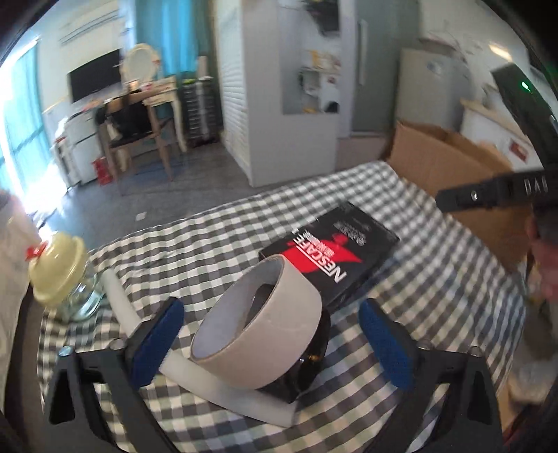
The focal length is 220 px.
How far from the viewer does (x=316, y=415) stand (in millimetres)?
103

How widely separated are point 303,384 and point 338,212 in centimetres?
16.8

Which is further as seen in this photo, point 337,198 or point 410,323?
point 337,198

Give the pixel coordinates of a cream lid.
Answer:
(62, 278)

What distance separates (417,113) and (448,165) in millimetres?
1465

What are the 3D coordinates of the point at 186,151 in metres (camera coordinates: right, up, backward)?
(-0.888, 0.917, -2.004)

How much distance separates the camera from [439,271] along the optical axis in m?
0.178

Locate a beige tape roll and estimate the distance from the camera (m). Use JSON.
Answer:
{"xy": [258, 327], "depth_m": 0.084}

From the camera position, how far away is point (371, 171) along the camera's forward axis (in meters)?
0.305

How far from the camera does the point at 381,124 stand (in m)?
1.383

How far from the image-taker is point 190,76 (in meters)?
1.810

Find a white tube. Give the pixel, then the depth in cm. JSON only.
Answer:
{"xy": [223, 380], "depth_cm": 9.4}

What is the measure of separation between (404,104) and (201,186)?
1.673 m

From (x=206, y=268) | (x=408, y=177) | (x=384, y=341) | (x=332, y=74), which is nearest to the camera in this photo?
(x=384, y=341)

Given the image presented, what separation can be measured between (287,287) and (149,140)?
8.820ft

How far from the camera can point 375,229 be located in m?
0.197

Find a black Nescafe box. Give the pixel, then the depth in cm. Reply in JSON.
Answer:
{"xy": [331, 250], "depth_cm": 18.1}

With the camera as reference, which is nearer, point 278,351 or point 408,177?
point 278,351

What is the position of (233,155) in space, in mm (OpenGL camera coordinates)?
(-315, 704, -1717)

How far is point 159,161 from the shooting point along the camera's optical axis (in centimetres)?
185.4

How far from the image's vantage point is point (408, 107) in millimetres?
1150
